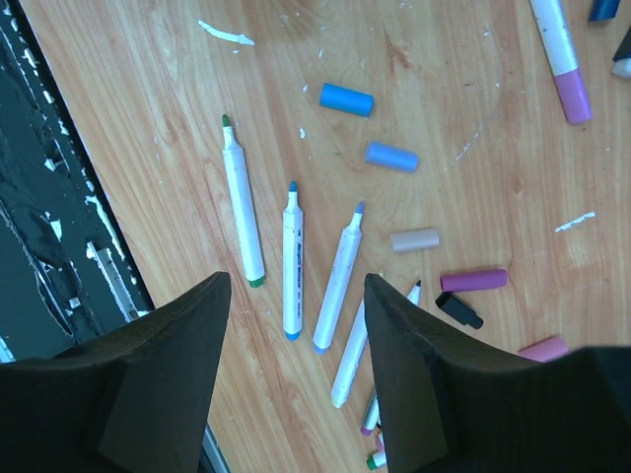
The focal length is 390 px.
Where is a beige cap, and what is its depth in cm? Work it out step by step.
Position in the image: (426, 238)
Edge pixels: (392, 243), (439, 237)
Size in pixels = √((439 - 392)² + (243 - 237)²) = 47 px
Physical size ≈ 3.0 cm
Distance = focal length × physical size / size in pixels = 390 × 3.0 / 47 = 24.9 cm
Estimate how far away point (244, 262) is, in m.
0.258
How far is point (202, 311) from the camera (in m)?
0.112
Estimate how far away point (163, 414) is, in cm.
8.4
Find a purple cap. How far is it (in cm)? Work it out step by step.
Position in the image: (570, 86)
Edge pixels: (566, 73), (582, 122)
Size in pixels = √((582 - 566)² + (122 - 73)²) = 52 px
Physical size ≈ 3.0 cm
Distance = focal length × physical size / size in pixels = 390 × 3.0 / 52 = 22.5 cm
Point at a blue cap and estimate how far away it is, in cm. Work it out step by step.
Position in the image: (336, 98)
Edge pixels: (321, 93), (372, 107)
Size in pixels = √((372 - 321)² + (107 - 93)²) = 53 px
Physical size ≈ 3.0 cm
Distance = focal length × physical size / size in pixels = 390 × 3.0 / 53 = 22.1 cm
